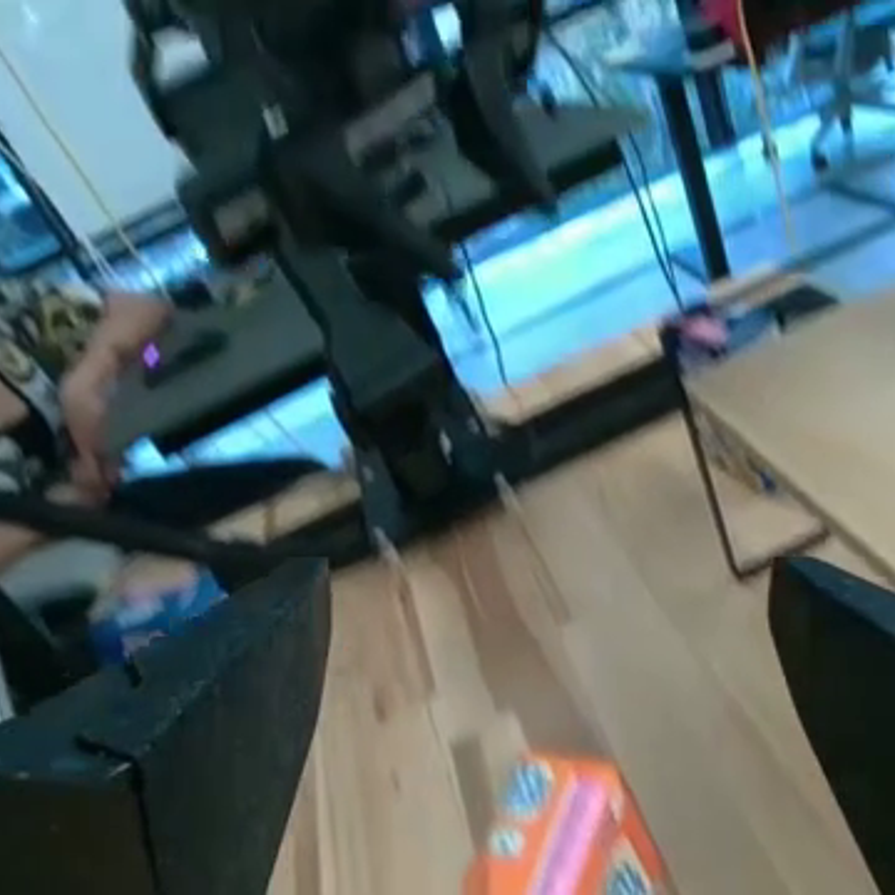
Is the orange box located at (570, 846) less than 90mm from where the fingers end?
no
